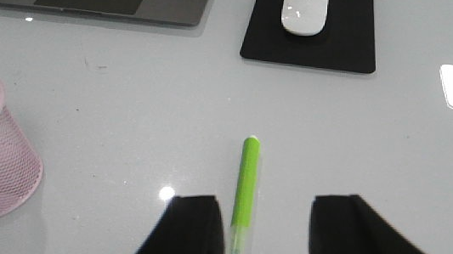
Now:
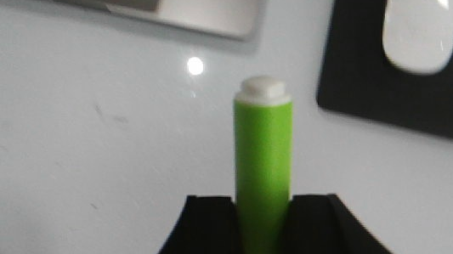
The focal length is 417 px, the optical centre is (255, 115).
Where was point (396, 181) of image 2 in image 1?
[294, 92]
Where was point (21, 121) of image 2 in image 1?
[32, 71]
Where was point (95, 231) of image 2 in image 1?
[79, 124]
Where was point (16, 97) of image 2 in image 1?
[31, 59]
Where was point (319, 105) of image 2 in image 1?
[242, 57]
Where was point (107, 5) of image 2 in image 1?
[100, 12]
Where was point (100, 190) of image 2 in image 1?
[85, 103]
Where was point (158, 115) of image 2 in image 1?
[130, 66]
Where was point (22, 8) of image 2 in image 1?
[41, 18]
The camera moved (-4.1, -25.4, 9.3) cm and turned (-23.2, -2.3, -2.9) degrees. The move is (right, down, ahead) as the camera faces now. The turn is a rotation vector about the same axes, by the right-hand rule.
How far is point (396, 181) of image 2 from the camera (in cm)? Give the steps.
Match in image 1: (294, 92)
Lens distortion: small
Corrected for the turn = (294, 92) rotated by (23.2, 2.3, 2.9) degrees = (323, -89)
Disparity in y = -89 − 181 = -270 px
Pixels from centre = -89 − 115 = -204 px
Depth = (focal length × move down − pixels from centre × move ahead) / disparity = (417 × (-25.4) − (-204) × 9.3) / (-270) = (-10591.8 − (-1897.2)) / (-270) = -8694.6 / (-270) = 32.2 cm
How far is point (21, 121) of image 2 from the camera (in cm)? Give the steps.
Match in image 1: (32, 71)
Lens distortion: small
Corrected for the turn = (32, 71) rotated by (23.2, 2.3, 2.9) degrees = (31, -128)
Disparity in y = -128 − 121 = -249 px
Pixels from centre = -128 − 115 = -243 px
Depth = (focal length × move down − pixels from centre × move ahead) / disparity = (417 × (-25.4) − (-243) × 9.3) / (-249) = (-10591.8 − (-2259.9)) / (-249) = -8331.9 / (-249) = 33.5 cm
